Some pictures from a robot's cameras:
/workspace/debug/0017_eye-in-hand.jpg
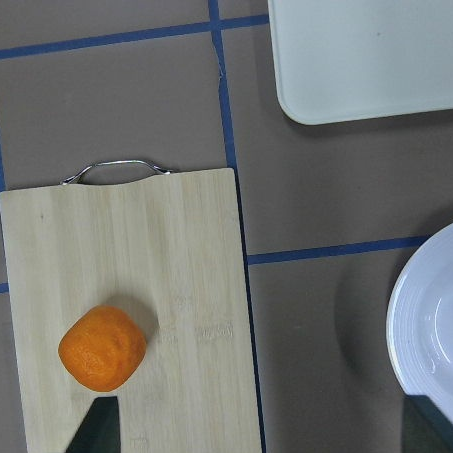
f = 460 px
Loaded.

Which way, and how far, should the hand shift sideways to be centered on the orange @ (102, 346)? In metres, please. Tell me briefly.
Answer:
Looks like 0.118 meters to the left.
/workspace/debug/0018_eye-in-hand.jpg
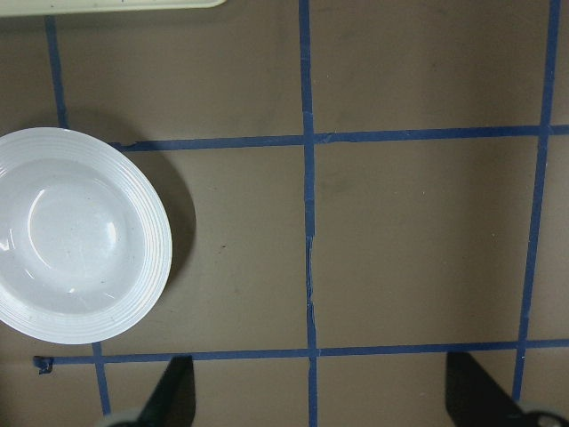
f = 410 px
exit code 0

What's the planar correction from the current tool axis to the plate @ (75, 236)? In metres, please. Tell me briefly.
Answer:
The offset is 0.236 meters to the left and 0.009 meters up.
